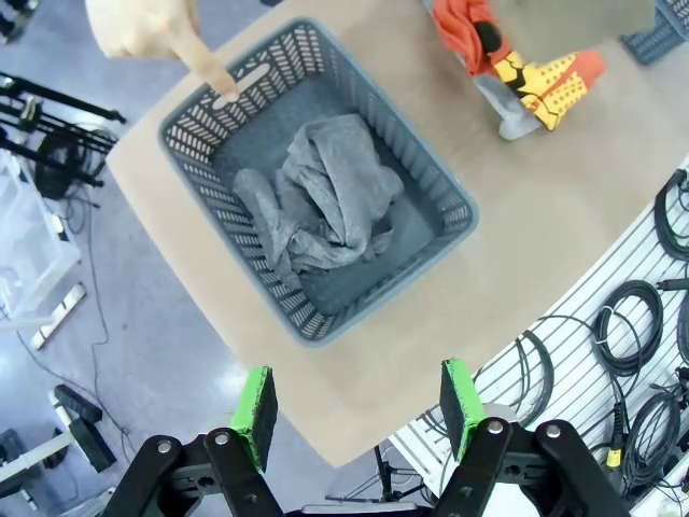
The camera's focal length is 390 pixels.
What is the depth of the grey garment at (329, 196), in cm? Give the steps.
Actual size ≈ 18.2 cm
Edges: (257, 230), (388, 169)
Size in the image = √((388 − 257)² + (230 − 169)²) = 145 px
Distance from the camera = focal length × actual size / size in the image = 390 × 18.2 / 145 = 49.0 cm
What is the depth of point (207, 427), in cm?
146.6
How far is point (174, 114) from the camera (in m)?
0.39
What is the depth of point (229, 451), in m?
0.09
